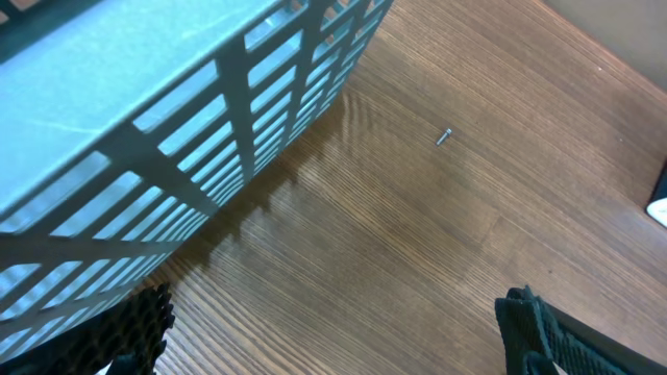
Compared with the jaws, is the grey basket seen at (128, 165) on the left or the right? left
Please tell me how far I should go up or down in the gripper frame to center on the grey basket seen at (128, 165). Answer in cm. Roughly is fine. up 4 cm
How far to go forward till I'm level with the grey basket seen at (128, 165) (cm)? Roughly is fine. 2 cm
